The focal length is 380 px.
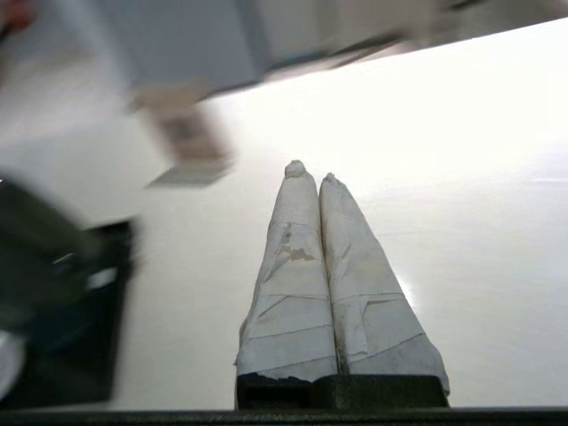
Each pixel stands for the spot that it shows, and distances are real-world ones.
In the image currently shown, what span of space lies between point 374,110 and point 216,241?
1.062 ft

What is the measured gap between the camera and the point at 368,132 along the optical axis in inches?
22.80

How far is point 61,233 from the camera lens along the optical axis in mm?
443

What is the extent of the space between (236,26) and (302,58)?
1.209 ft

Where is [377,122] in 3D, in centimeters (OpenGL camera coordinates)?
(14.4, 13.9, -58.7)

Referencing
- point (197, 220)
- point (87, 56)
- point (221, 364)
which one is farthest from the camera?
point (87, 56)

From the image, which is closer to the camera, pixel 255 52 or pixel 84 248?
pixel 84 248

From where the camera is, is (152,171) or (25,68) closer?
(152,171)

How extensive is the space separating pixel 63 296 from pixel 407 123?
1.705ft

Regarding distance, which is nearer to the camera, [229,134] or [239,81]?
[229,134]

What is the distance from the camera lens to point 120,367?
0.433 m

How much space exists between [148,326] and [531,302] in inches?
16.76

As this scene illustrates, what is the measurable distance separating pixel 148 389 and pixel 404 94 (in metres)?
0.548

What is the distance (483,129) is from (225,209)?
37.4cm

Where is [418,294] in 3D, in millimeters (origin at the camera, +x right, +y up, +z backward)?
(148, -90, -416)

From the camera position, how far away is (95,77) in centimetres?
227.0

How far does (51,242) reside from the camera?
42.7cm

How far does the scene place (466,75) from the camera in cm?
59.4

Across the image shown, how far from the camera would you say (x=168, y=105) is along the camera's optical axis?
49.9 cm

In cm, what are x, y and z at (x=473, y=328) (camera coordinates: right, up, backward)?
(19.5, -11.9, -38.6)

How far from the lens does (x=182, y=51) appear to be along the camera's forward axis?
1660 mm

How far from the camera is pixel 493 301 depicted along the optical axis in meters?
0.397

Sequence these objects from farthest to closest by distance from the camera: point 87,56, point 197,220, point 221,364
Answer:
point 87,56 > point 197,220 > point 221,364
